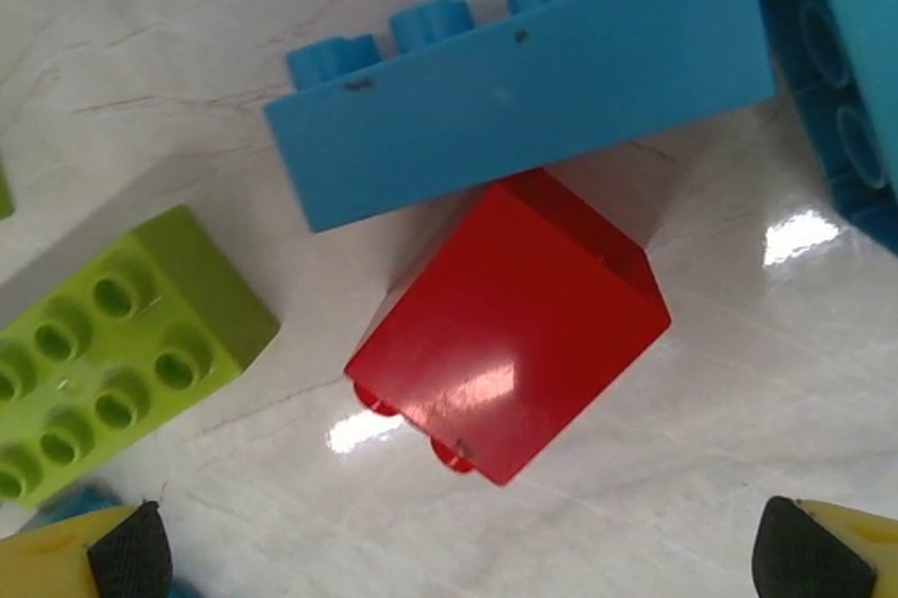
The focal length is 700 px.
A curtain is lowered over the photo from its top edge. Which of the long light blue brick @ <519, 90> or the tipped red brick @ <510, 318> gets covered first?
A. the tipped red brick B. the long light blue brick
B
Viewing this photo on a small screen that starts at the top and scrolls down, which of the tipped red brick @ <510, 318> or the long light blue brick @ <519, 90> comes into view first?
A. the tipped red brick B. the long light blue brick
B
